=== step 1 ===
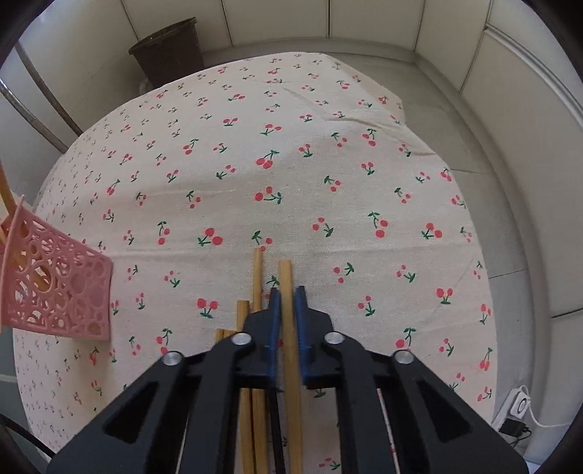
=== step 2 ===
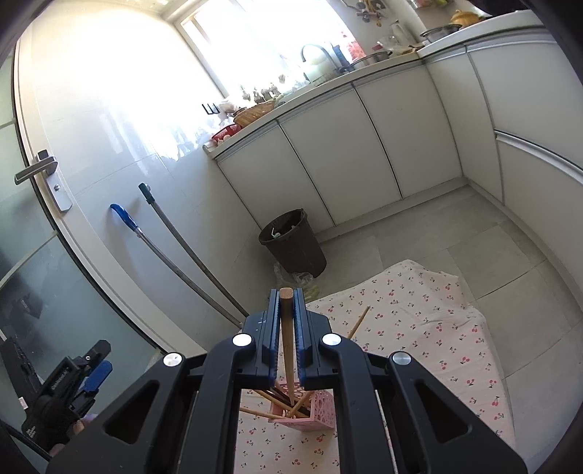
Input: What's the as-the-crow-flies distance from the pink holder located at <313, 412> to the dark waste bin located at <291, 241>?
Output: 0.775 m
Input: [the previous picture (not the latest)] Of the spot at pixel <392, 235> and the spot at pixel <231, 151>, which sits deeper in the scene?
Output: the spot at pixel <231, 151>
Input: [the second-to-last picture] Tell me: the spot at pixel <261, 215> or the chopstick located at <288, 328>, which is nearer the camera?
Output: the chopstick located at <288, 328>
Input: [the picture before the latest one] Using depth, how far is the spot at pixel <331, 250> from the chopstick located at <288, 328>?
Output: 0.053 m
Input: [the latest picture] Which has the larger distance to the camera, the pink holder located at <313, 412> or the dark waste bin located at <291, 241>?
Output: the dark waste bin
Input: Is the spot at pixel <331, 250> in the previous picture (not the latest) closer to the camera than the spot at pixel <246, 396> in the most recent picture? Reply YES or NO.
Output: YES
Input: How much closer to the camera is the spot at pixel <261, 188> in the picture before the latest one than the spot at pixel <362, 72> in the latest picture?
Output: 0.612 m
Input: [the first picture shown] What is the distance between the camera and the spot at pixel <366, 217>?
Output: 0.140 m
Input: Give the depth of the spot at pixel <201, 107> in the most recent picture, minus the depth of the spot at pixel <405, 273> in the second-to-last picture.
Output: 1.042 m
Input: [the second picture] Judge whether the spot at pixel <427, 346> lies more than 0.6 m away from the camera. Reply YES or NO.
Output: NO
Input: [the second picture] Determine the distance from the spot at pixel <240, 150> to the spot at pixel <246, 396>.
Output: 1.059 m
